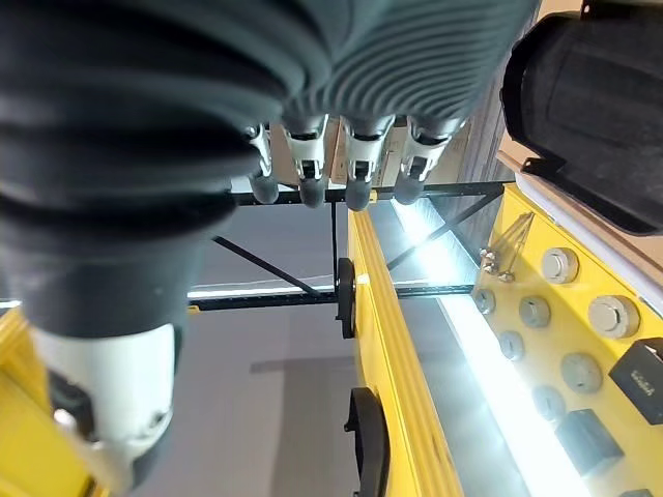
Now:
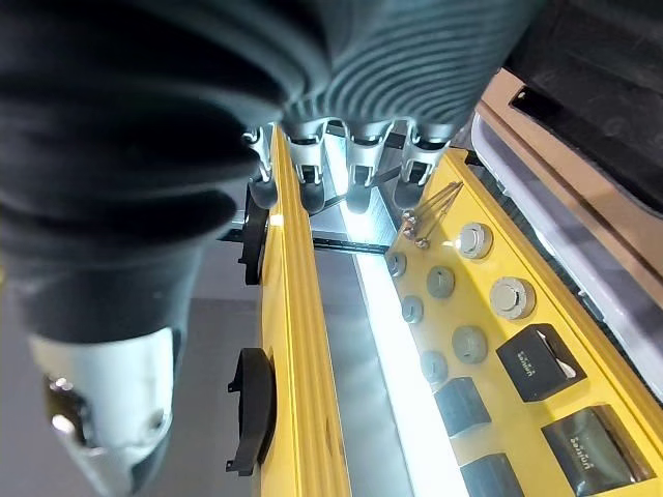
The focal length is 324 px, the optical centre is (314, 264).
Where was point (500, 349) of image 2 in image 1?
[613, 372]
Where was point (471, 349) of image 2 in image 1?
[584, 377]
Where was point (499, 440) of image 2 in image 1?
[635, 473]
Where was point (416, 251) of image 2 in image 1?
[502, 285]
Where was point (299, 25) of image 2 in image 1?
on the gripper
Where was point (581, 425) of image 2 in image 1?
out of view
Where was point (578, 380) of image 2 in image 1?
out of view
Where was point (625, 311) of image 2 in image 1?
out of view
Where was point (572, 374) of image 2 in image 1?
out of view
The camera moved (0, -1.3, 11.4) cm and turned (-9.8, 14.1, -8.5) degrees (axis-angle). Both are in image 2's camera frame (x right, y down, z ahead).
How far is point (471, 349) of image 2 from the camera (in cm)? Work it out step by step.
In image 1: (584, 377)
Lens distortion: small
With the camera's turn undone = (584, 377) rotated by (9.8, -14.1, 8.5) degrees = (450, 333)
Shift in x = 450 - 471 = -21 px
Pixels from centre = 450 - 314 = 136 px
Depth = (focal length * move right - pixels from centre * move ahead) / shift = (324 * 0 - 136 * 11.4) / (-21) = (0 - 1550.4) / (-21) = -1550.4 / (-21) = 73.8 cm
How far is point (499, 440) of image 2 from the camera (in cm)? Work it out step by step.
In image 1: (635, 473)
Lens distortion: too large to triangulate
Depth by eye: about 66.9 cm
